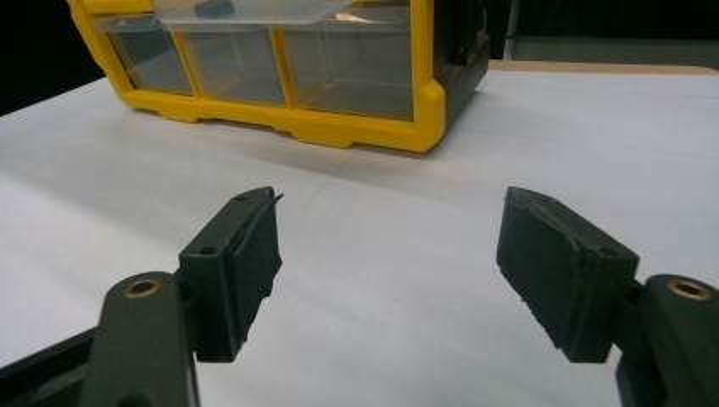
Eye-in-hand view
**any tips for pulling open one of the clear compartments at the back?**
Pull it gently by its front edge and keep the yellow frame steady so the whole unit doesn't slide or tip.

**Is the table seen at (x=380, y=280) more than 10 cm from where the picture was taken? Reply YES or NO.**
YES

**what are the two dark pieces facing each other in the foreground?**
They're the gripper's own fingers, held open.

**If I'm looking through this camera, how far away is the point at (x=392, y=90)? No need to be exact. Reply in plain English.**
The point at (x=392, y=90) appears at a camera distance of 26 cm.

**Quick sanity check: the point at (x=238, y=246) more than 17 cm out from the camera? Reply YES or NO.**
NO

**does the point at (x=111, y=255) exceed 39 cm in distance from the camera
Reply YES or NO.**
NO

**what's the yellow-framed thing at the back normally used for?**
storing small parts

